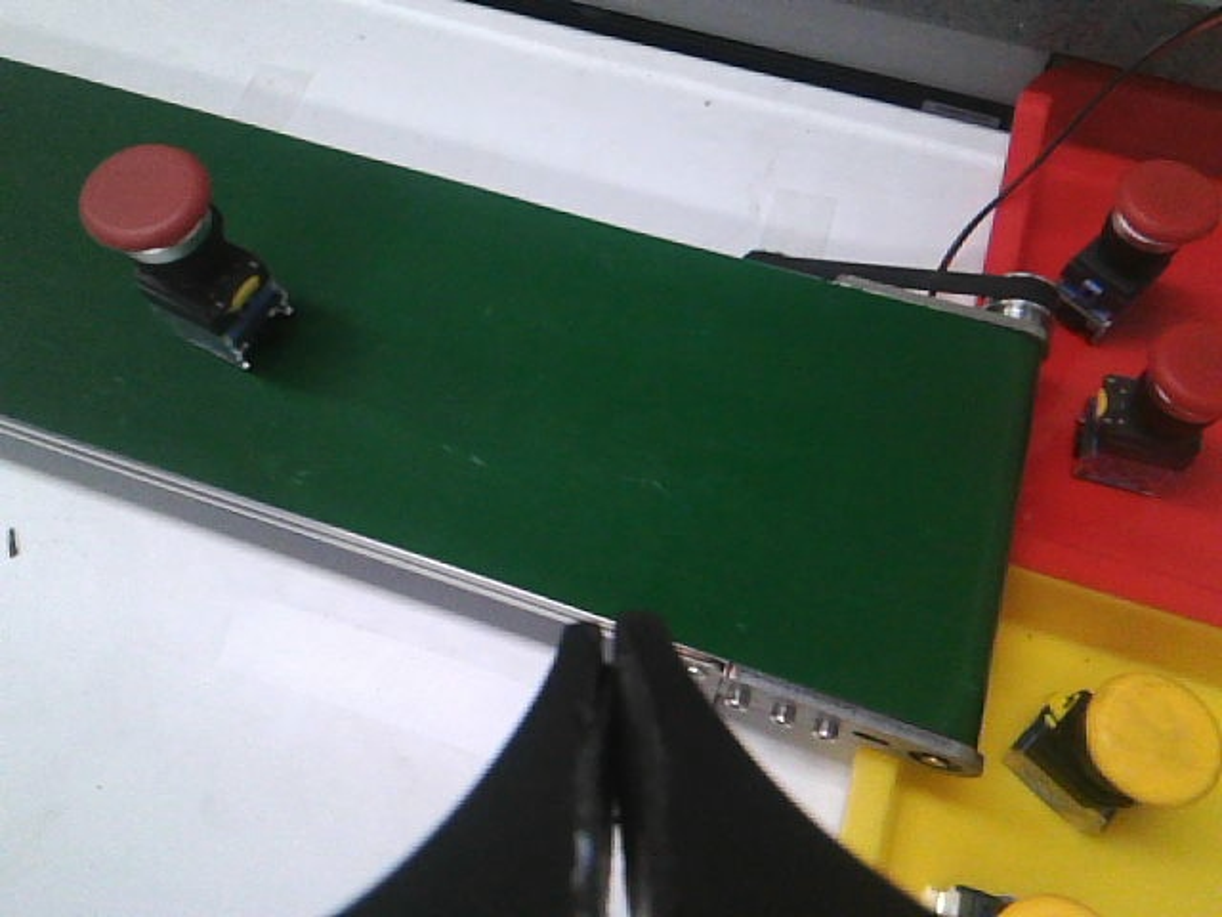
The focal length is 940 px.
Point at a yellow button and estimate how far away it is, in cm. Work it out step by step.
Pixel: (1152, 734)
Edge pixels: (1154, 675), (1154, 803)
Apparent size = 803 - 675 = 128 px
Real size: about 3.6 cm
Distance = focal length * real size / apparent size = 940 * 3.6 / 128 = 26.4 cm
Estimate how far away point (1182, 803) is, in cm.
27.1
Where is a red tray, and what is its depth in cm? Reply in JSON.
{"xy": [1148, 549], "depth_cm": 37.2}
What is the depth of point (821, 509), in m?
0.312
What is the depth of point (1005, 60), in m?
0.440
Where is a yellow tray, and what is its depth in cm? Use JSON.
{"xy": [936, 831], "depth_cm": 33.2}
